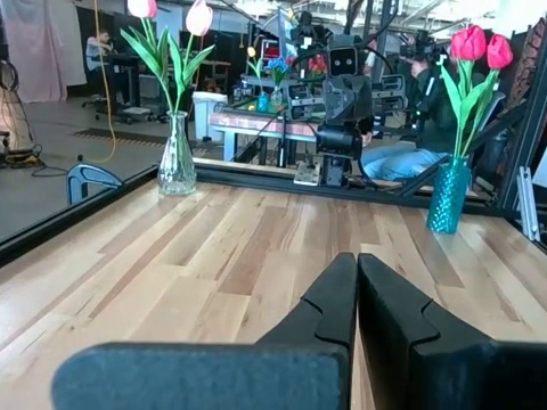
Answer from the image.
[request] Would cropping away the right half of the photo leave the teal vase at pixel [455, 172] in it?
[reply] no
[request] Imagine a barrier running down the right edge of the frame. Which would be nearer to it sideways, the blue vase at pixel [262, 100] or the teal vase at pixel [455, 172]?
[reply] the teal vase
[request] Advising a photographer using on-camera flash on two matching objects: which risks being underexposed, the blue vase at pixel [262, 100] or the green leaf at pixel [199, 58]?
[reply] the blue vase
